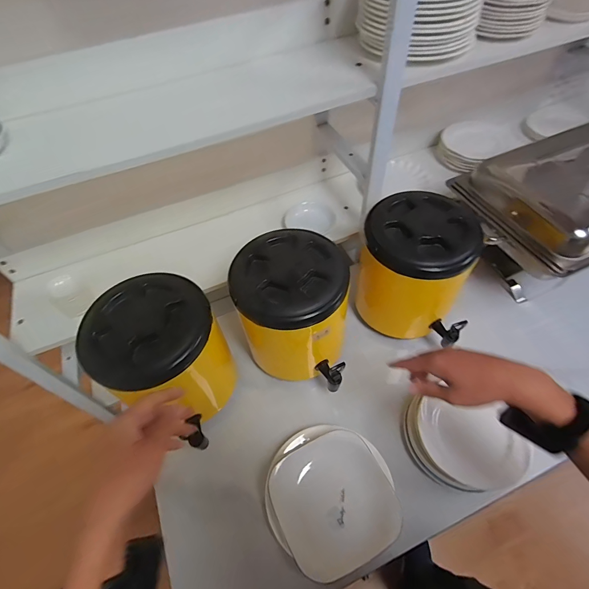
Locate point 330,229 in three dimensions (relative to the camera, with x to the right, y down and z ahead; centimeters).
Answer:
(9.9, -17.9, 95.7)

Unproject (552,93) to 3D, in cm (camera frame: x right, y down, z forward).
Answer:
(96.9, -75.3, 130.8)

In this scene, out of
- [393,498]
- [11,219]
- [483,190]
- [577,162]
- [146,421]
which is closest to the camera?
[146,421]

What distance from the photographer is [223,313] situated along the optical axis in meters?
0.779

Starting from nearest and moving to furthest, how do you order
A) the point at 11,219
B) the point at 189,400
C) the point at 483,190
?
the point at 189,400
the point at 483,190
the point at 11,219

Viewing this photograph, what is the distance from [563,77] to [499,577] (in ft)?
5.780

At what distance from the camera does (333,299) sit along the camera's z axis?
0.592m

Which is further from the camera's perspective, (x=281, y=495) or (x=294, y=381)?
(x=294, y=381)

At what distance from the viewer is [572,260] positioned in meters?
0.694

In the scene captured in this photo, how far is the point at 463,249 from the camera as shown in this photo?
0.647m

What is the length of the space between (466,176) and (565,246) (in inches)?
11.02

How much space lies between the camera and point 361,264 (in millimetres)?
813

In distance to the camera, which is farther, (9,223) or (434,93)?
(434,93)

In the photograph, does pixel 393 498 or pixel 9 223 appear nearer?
pixel 393 498

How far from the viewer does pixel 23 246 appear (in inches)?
36.36

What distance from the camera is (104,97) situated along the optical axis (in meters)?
0.754

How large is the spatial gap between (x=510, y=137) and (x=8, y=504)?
2650 mm

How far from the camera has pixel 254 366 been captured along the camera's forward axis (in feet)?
2.629

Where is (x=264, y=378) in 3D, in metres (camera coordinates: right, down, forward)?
(-0.070, 0.193, 0.804)

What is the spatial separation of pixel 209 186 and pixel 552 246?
1029 millimetres

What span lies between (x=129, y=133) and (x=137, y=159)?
0.059 m

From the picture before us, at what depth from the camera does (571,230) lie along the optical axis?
67.9cm

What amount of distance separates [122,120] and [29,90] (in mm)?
171
